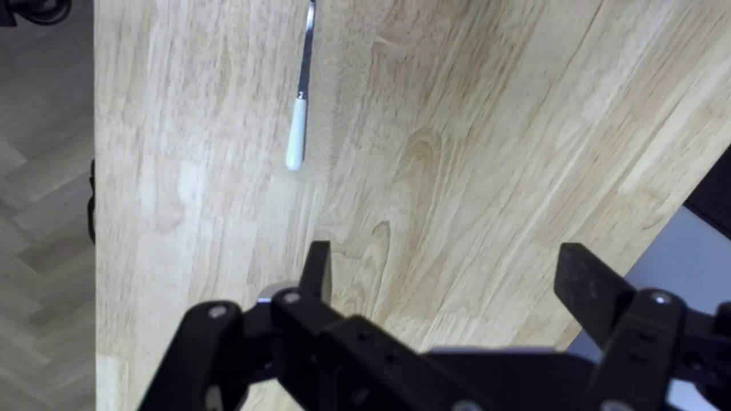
Relative to the spot at [235, 183], how far back does the spot at [557, 314] sit? Give it in cm.
Answer: 10.5 cm
Give me the range from the camera to the spot at [454, 114]. Give it in cm.
Answer: 34.0 cm
Could you figure out which of the spot at [238, 241] and the spot at [562, 392] is farther away?
Answer: the spot at [238, 241]
How far from the camera would you say the spot at [460, 233] is? Give it in cm.
Answer: 40.3 cm
how about the spot at [368, 135], is it farther than 20 cm from the camera
(Y/N)
Answer: Y
The spot at [460, 233] to the spot at [238, 241], how far? Give it in cm.
Answer: 21.0 cm
